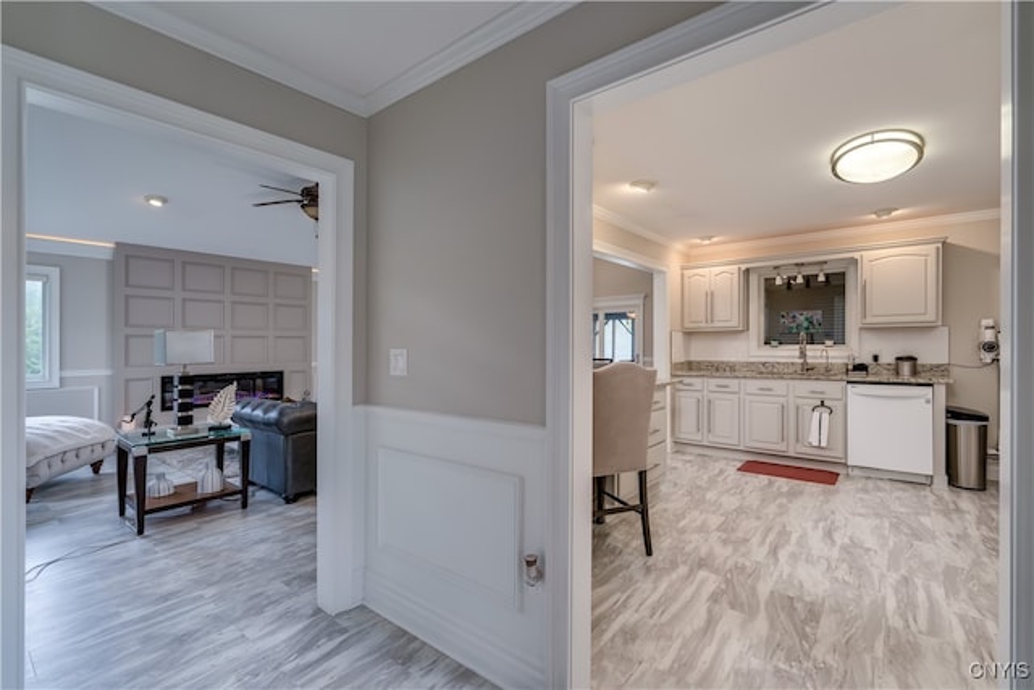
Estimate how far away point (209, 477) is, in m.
3.626
